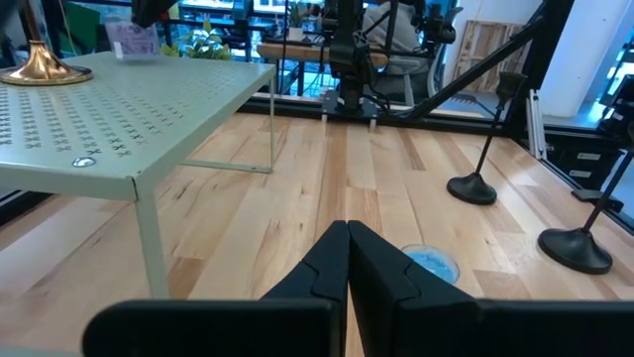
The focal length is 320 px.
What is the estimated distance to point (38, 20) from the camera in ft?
0.917

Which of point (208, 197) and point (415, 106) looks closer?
point (208, 197)

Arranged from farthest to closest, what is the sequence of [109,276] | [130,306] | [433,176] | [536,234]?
[433,176] > [536,234] > [109,276] > [130,306]

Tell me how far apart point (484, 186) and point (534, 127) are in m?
0.297

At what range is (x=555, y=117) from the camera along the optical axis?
149.00 inches

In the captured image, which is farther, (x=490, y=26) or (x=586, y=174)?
(x=490, y=26)

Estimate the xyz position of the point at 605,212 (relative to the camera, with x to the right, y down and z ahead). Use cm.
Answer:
(42.2, 4.6, 46.7)

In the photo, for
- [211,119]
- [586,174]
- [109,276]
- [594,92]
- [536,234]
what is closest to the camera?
[211,119]

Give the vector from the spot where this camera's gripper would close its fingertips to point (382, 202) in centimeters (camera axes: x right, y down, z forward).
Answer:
(7.9, 1.1, 34.1)

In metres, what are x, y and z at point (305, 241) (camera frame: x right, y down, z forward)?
(-0.016, 0.068, 0.367)

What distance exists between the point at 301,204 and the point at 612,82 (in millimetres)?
4611

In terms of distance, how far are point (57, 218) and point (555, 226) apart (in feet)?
2.045

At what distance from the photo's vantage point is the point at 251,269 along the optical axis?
1.055 ft

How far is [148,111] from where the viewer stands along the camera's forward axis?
0.235m

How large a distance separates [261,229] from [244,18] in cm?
441.1

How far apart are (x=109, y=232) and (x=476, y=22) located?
4360 mm

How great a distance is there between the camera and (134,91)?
279 mm

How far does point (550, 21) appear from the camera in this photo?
24.62 inches

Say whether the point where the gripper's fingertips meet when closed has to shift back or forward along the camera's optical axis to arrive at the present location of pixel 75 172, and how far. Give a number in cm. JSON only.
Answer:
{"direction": "forward", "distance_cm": 3.9}

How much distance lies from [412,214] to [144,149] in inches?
13.53

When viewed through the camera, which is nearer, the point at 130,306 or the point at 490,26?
the point at 130,306

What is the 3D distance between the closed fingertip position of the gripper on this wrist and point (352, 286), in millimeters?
21

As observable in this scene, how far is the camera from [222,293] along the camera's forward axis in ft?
0.961

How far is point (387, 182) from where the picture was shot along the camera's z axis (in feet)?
1.650

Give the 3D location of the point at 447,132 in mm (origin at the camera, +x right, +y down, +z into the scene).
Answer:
(297, -114, 743)

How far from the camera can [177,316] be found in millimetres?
35

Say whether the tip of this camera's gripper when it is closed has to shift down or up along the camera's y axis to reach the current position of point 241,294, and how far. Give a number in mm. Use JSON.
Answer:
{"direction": "down", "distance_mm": 84}
